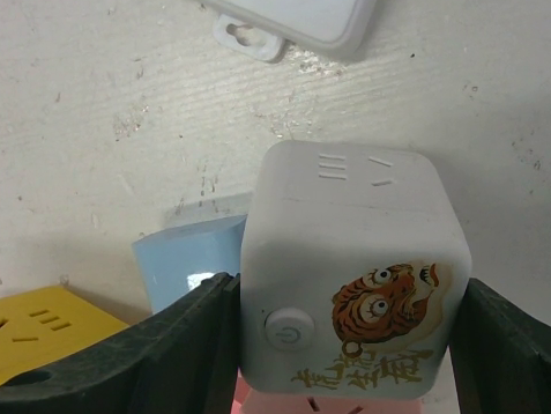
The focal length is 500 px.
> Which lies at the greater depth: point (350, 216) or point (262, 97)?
point (262, 97)
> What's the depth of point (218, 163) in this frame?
206 millimetres
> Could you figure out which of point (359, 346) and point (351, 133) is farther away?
point (351, 133)
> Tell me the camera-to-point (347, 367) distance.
125 millimetres
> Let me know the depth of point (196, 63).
201 millimetres
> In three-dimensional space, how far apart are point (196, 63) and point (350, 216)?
110 millimetres
